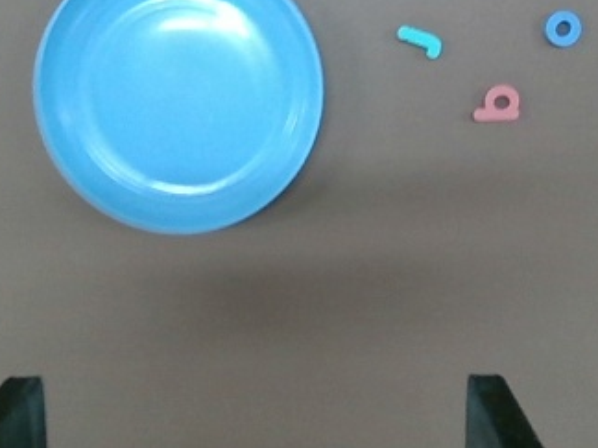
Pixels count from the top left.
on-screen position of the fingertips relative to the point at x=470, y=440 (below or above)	above
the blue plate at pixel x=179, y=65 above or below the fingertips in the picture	above
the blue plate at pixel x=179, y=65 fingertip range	0.363 metres
